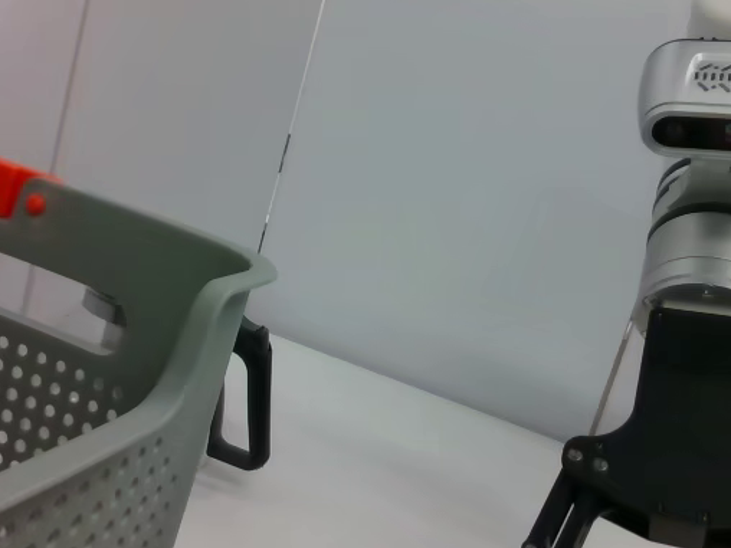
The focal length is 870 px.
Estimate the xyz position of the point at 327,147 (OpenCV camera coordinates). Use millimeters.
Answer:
(-39, -129, 891)

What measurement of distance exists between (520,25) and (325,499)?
489 millimetres

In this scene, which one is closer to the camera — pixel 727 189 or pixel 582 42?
pixel 727 189

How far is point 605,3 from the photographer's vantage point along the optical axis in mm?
814

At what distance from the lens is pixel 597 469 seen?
1.214ft

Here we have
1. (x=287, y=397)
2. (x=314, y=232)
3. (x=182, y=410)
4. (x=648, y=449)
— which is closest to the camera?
(x=182, y=410)

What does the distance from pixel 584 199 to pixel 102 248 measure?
575 mm

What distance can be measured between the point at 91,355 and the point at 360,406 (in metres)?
0.441

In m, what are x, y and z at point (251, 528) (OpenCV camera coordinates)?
(-0.068, 0.153, 0.525)

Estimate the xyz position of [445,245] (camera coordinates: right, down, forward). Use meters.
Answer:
(0.080, -0.029, 0.876)

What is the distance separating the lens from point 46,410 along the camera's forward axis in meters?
0.377

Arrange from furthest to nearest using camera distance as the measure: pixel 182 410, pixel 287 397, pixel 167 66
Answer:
pixel 287 397
pixel 167 66
pixel 182 410

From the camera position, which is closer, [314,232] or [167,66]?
[167,66]

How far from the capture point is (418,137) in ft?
2.849

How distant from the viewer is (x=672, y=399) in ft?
1.218

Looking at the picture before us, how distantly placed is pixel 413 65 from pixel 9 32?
44.7 centimetres

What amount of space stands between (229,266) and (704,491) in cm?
20.9

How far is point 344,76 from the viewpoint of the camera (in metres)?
0.877

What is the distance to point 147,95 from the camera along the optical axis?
635 millimetres

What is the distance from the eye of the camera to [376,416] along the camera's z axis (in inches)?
30.49

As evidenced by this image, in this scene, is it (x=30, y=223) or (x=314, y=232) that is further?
(x=314, y=232)

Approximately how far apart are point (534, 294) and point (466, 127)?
0.176 meters

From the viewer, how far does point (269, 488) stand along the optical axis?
0.584 m
